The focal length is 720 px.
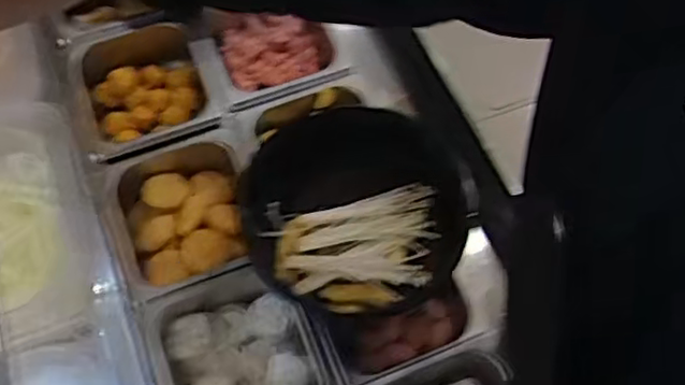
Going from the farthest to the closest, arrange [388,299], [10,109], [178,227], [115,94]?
[115,94] > [178,227] > [388,299] > [10,109]

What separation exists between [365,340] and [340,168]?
17.9cm

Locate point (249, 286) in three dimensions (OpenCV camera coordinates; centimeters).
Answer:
(-9.6, 9.7, 74.7)

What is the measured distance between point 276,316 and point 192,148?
21.7 centimetres

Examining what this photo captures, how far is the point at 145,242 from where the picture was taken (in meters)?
0.79

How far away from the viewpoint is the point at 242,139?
83.6cm

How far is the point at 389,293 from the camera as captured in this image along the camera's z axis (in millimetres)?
701

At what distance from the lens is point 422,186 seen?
75.6cm

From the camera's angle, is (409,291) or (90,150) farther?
(90,150)

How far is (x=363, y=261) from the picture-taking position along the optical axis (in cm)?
70.7

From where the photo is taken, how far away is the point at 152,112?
0.92 m

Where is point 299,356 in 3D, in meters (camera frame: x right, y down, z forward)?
(-0.044, 0.166, 0.730)

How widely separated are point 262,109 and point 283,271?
22.7 centimetres

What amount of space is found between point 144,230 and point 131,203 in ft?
0.12

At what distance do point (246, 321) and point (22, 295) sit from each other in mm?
259

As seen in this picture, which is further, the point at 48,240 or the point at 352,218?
the point at 352,218

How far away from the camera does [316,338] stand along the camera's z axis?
0.68 metres

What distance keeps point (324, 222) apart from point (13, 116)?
0.31 meters

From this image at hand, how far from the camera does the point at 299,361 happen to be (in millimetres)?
728

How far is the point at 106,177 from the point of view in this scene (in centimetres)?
80.0

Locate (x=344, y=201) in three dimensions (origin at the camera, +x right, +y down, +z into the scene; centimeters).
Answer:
(0.2, 1.0, 76.1)

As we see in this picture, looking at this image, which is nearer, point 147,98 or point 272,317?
point 272,317

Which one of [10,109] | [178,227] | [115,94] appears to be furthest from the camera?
[115,94]
